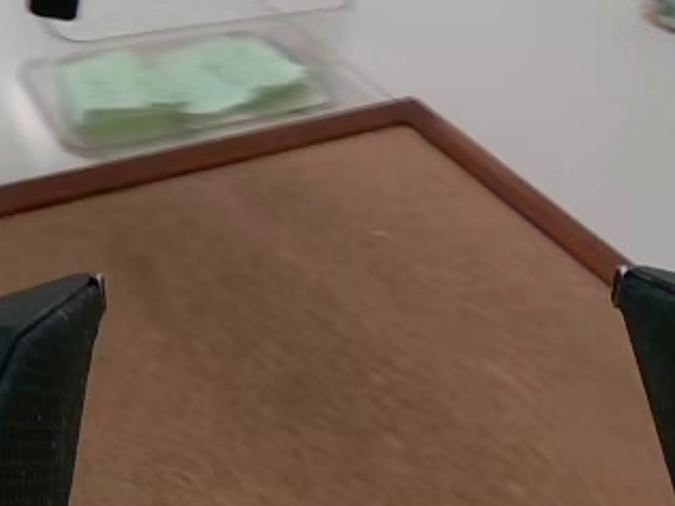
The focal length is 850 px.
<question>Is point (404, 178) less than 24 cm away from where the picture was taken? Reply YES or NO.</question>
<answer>NO</answer>
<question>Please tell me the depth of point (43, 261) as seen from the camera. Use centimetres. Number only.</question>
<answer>29.5</answer>
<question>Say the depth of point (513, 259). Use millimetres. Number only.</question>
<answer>331</answer>
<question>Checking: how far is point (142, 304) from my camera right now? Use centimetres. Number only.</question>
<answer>28.2</answer>
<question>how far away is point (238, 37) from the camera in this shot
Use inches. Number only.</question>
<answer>17.5</answer>
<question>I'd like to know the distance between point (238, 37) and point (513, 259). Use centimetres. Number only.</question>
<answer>20.4</answer>
